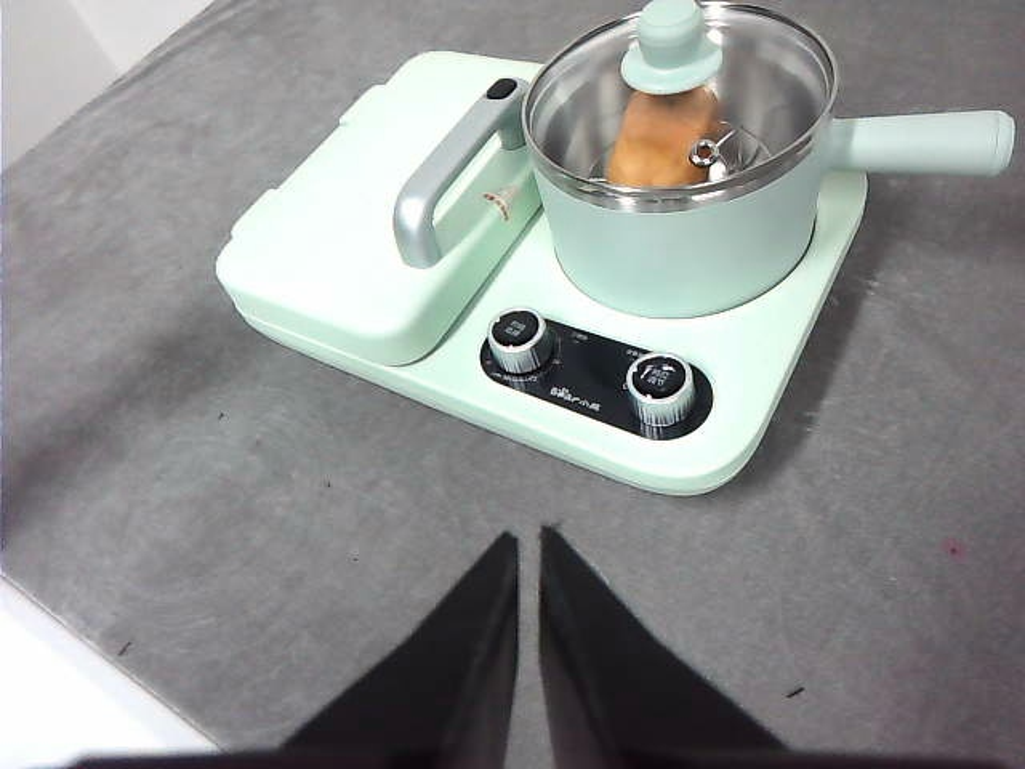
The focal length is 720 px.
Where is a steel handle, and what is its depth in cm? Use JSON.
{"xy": [492, 116], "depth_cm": 42.7}
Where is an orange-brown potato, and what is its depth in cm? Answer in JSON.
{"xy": [660, 128], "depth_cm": 36.7}
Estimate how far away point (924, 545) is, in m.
0.36
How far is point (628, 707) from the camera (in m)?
0.07
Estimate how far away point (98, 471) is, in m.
0.50
